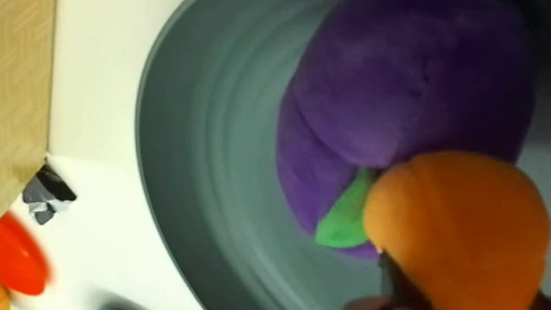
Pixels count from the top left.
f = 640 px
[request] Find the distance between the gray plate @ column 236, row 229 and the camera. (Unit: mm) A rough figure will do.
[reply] 293 millimetres
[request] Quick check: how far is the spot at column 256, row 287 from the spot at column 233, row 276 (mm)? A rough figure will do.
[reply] 12 millimetres
